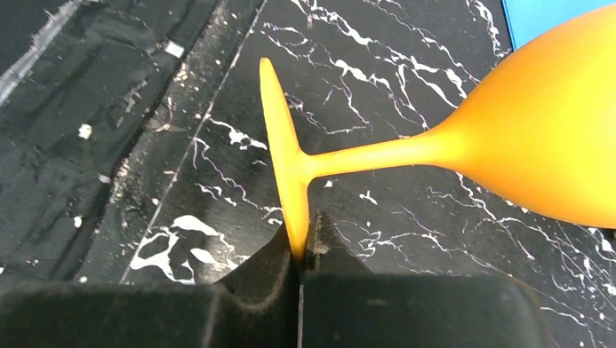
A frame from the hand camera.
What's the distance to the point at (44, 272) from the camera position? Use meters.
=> around 0.202 m
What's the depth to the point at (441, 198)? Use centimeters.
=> around 32.4 cm
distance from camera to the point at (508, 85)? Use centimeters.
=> around 11.5 cm
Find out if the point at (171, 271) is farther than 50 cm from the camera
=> no
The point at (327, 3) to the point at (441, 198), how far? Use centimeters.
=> around 18.8 cm
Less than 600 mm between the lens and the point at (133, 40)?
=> yes
